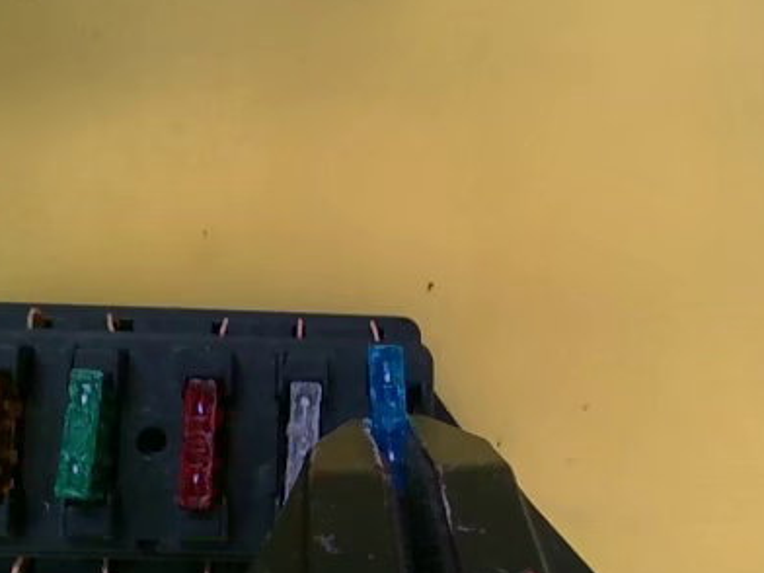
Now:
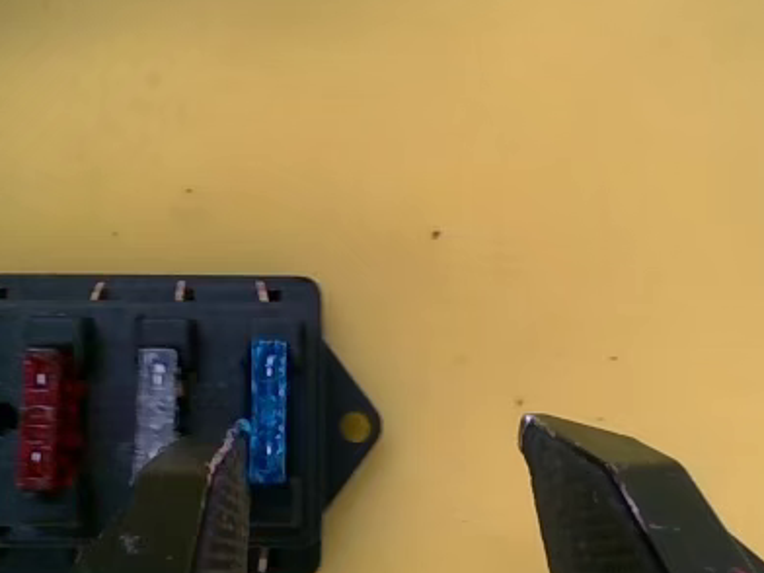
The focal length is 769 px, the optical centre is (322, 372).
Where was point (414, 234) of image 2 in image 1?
[412, 285]
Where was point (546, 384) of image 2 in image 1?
[524, 428]
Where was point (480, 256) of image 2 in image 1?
[470, 308]
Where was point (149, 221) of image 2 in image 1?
[168, 257]
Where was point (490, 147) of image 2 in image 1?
[483, 209]
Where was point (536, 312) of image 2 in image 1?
[518, 362]
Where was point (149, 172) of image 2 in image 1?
[170, 212]
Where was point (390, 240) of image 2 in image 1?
[390, 289]
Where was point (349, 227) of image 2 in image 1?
[353, 274]
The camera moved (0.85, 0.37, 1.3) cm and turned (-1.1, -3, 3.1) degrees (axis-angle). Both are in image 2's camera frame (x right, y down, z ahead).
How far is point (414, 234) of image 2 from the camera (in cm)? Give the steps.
Same point in image 1: (412, 285)
Lens distortion: small
With the camera's turn undone = (412, 285) rotated by (1.1, 3, -3.1) degrees = (448, 263)
Shift in x = 448 - 414 = 34 px
Pixels from centre = 448 - 322 = 126 px
Depth = (focal length * move right - pixels from centre * move ahead) / shift = (769 * 0.85 - 126 * 1.3) / 34 = (653.65 - 163.8) / 34 = 489.85 / 34 = 14.4 cm
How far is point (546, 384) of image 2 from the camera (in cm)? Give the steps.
Same point in image 1: (524, 428)
Lens distortion: small
With the camera's turn undone = (524, 428) rotated by (1.1, 3, -3.1) degrees = (570, 402)
Shift in x = 570 - 546 = 24 px
Pixels from centre = 570 - 322 = 248 px
Depth = (focal length * move right - pixels from centre * move ahead) / shift = (769 * 0.85 - 248 * 1.3) / 24 = (653.65 - 322.4) / 24 = 331.25 / 24 = 13.8 cm
